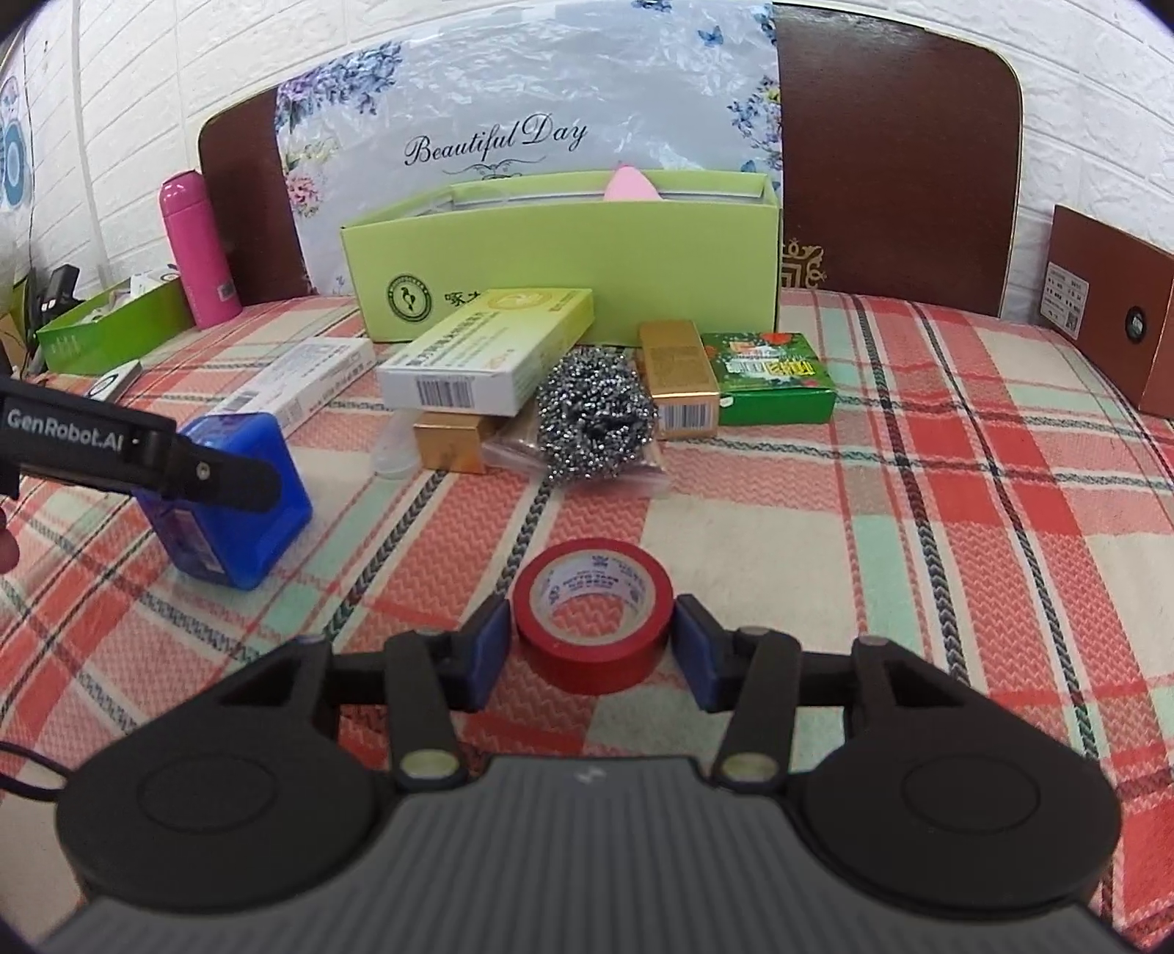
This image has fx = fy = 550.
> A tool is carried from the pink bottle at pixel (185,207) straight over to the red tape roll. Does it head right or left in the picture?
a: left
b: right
b
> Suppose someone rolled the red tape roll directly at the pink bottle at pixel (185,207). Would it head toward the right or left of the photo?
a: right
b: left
b
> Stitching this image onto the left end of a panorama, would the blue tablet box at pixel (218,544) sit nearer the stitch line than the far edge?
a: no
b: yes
a
